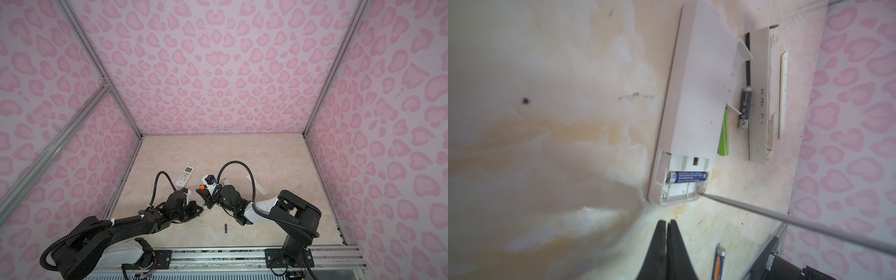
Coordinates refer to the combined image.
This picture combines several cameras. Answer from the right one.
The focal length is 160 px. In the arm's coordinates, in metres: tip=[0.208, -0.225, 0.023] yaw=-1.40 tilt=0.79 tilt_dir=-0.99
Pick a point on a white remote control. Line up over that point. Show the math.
White remote control: pixel (692, 97)
Going straight down, the gripper lands at: (647, 216)
Gap right in the image ≈ 0.024 m
Gap up in the image ≈ 0.074 m
Image right, in the arm's axes = (cos(yaw), sin(yaw)) = (cos(-1.40), sin(-1.40)) = (0.170, -0.985)
Image up, in the arm's axes = (-sin(yaw), cos(yaw)) = (0.985, 0.170)
Move = gap right * image right + gap up * image up = 0.024 * (0.170, -0.985) + 0.074 * (0.985, 0.170) = (0.077, -0.011) m
New position = tip + move = (0.208, -0.225) + (0.077, -0.011) = (0.285, -0.236) m
Length of the move = sqrt(0.077^2 + (-0.011)^2) = 0.078 m
Lined up already (within 0.02 m)? 0.078 >= 0.02, so no
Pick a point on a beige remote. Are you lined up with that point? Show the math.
Beige remote: pixel (760, 97)
Going straight down, the gripper lands at: (647, 216)
Gap right in the image ≈ 0.146 m
Gap up in the image ≈ 0.080 m
Image right, in the arm's axes = (cos(yaw), sin(yaw)) = (cos(-1.40), sin(-1.40)) = (0.170, -0.985)
Image up, in the arm's axes = (-sin(yaw), cos(yaw)) = (0.985, 0.170)
Move = gap right * image right + gap up * image up = 0.146 * (0.170, -0.985) + 0.080 * (0.985, 0.170) = (0.104, -0.130) m
New position = tip + move = (0.208, -0.225) + (0.104, -0.130) = (0.312, -0.355) m
Length of the move = sqrt(0.104^2 + (-0.130)^2) = 0.166 m
Lined up (within 0.02 m)? 0.166 >= 0.02, so no
